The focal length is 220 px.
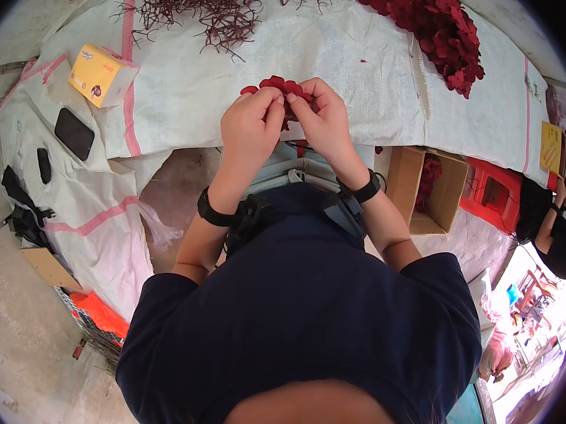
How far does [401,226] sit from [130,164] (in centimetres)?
74.1

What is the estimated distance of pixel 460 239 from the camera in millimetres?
1205

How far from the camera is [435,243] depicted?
1.191 metres

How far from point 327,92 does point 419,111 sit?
0.857 feet

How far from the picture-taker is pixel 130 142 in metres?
0.338

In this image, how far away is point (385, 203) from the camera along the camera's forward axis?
281mm

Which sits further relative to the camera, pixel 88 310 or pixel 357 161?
pixel 88 310

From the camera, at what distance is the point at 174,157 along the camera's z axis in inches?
38.95

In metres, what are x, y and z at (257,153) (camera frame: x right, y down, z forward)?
(-0.026, -0.062, 0.222)

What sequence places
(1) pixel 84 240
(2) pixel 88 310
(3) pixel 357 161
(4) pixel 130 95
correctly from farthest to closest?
(2) pixel 88 310 > (1) pixel 84 240 > (4) pixel 130 95 > (3) pixel 357 161

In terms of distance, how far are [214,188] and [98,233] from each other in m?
0.561

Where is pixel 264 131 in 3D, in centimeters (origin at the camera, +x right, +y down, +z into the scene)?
(-1.8, -8.3, 21.4)

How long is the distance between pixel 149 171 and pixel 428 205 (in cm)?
128.6

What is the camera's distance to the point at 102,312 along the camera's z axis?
0.546 meters

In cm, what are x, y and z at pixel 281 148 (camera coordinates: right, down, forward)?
(-0.2, -12.5, 41.7)

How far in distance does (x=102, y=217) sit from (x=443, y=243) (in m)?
1.856

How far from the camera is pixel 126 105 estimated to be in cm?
30.5

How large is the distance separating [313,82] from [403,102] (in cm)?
23.0

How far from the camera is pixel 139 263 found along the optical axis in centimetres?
71.8

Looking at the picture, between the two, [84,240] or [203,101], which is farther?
[84,240]

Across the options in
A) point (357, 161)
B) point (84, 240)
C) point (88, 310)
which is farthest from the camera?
point (88, 310)

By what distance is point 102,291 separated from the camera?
0.527 metres

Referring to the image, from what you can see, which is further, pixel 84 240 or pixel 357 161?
pixel 84 240
